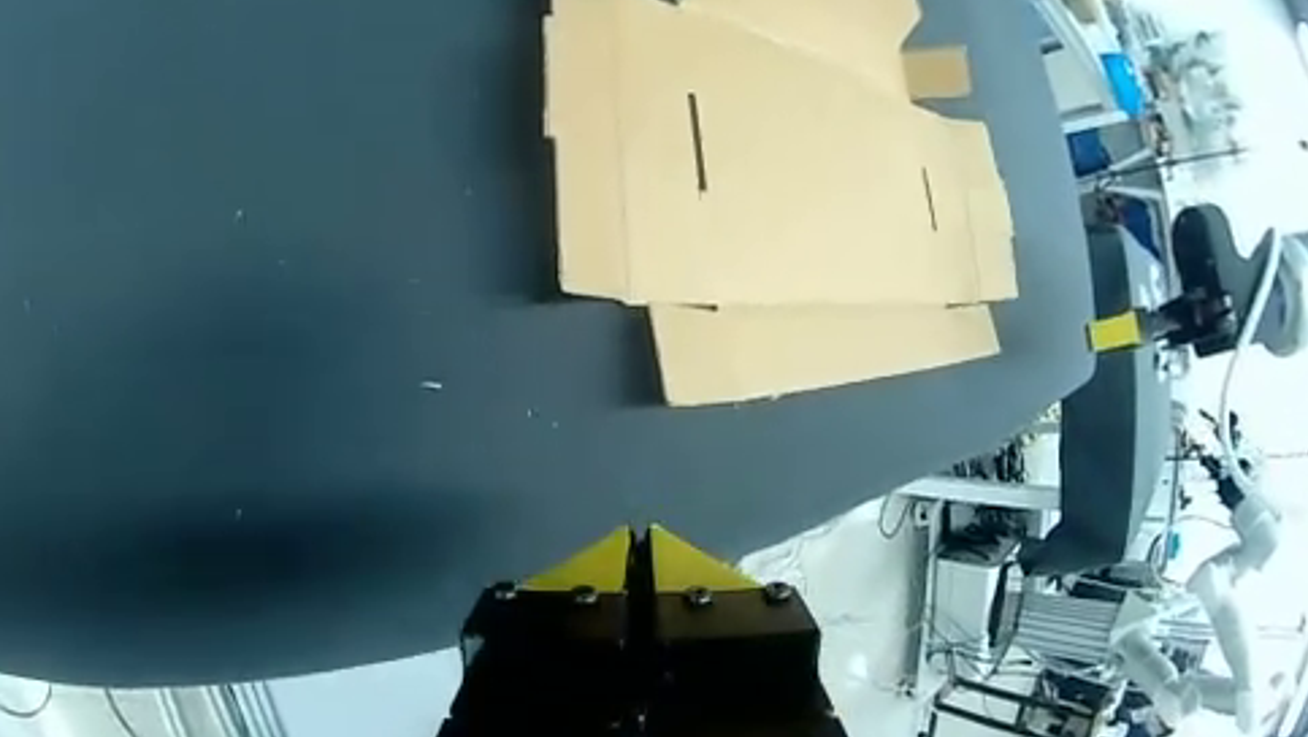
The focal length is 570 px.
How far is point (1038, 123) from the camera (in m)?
0.527
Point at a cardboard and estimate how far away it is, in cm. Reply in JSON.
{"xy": [718, 356], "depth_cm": 20.9}
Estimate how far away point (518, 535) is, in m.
0.172
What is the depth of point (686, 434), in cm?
21.0
